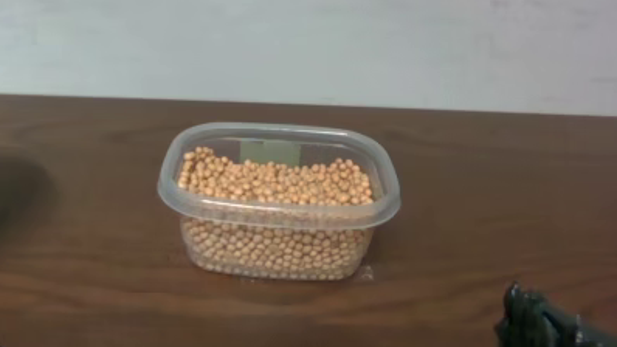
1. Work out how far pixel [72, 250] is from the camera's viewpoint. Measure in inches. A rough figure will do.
Approximately 14in
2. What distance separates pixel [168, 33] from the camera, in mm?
Approximately 561mm
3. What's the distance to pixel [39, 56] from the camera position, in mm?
Approximately 557mm
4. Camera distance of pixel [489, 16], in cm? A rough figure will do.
Approximately 60cm
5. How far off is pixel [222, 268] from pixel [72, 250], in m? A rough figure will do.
Approximately 0.12m
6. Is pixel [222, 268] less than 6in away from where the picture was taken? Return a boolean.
False
